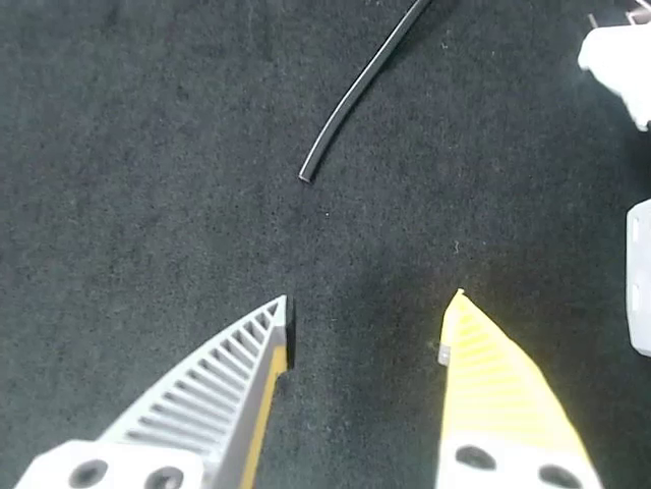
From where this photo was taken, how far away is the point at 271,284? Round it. Its depth is about 0.17 metres.
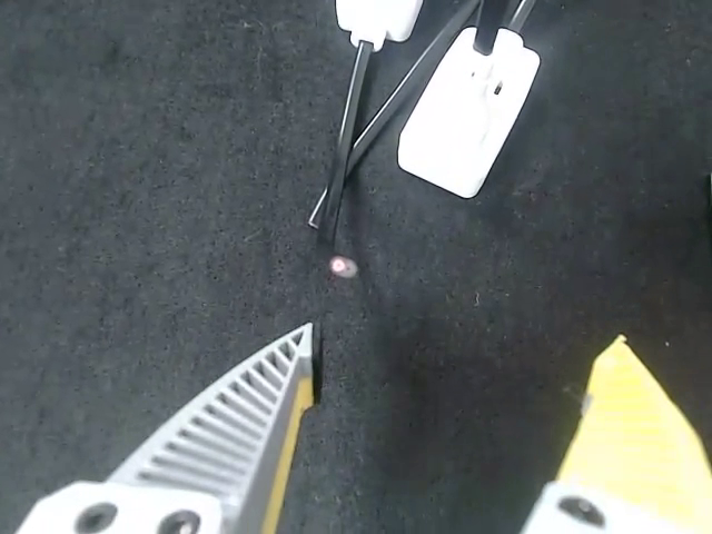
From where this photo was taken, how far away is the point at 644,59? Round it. Its depth is about 0.18 metres.
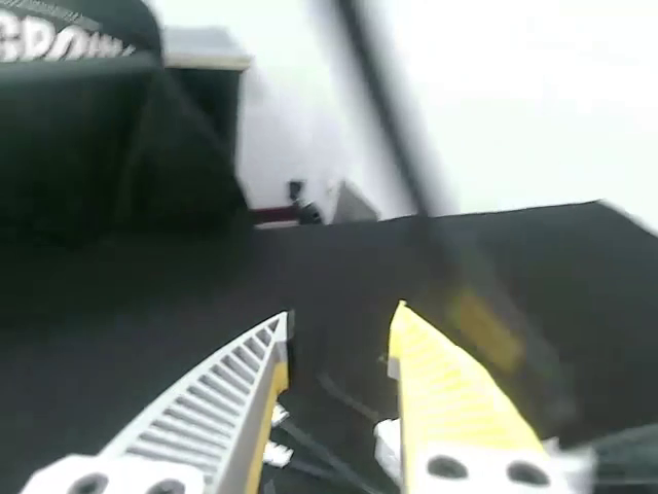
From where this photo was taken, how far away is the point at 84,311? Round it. Its depth is about 0.39 metres.
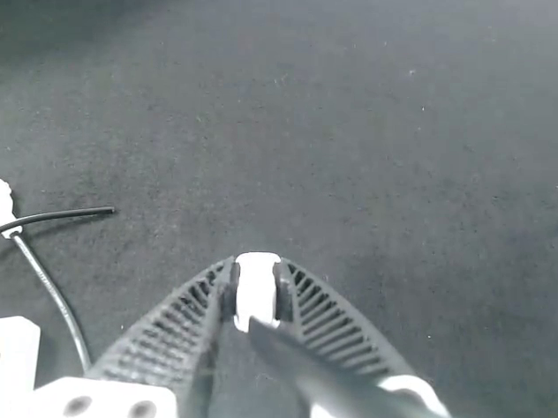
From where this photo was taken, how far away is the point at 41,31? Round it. Its depth is about 0.31 metres.
